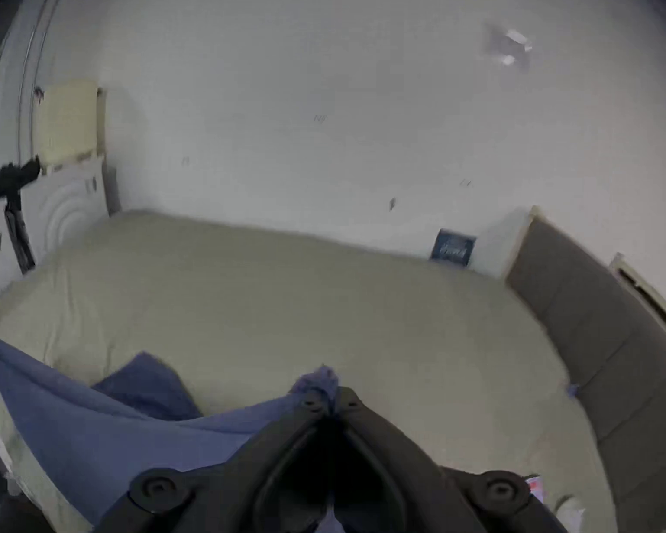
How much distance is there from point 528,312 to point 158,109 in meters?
1.81

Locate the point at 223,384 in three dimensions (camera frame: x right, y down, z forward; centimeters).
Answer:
(-21.4, 22.4, 40.9)

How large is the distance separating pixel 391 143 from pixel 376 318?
2.138 ft

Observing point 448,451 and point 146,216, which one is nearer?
point 448,451

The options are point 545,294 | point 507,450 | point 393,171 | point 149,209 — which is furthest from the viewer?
point 149,209

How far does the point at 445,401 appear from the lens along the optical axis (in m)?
0.42

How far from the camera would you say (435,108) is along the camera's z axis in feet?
2.50

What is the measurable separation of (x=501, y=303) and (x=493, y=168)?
538 millimetres

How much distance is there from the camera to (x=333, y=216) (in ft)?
3.34

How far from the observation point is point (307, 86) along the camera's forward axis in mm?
790

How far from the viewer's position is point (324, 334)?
574mm

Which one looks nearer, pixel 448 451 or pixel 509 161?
pixel 448 451

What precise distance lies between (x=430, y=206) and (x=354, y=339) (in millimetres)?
657

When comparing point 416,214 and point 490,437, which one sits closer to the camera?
point 490,437

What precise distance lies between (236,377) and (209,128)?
1.02 m

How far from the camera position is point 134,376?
0.34 meters

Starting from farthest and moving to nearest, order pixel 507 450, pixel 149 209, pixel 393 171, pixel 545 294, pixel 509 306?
pixel 149 209 > pixel 393 171 > pixel 509 306 > pixel 545 294 > pixel 507 450

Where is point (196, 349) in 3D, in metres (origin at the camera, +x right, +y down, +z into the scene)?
(-0.303, 0.179, 0.469)

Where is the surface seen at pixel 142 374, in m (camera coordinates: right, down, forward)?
(-0.379, 0.205, 0.359)

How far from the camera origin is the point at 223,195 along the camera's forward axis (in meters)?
1.03

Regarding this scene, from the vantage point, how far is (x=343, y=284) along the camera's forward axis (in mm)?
780

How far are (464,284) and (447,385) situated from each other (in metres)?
0.53

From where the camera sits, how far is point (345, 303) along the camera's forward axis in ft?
2.29
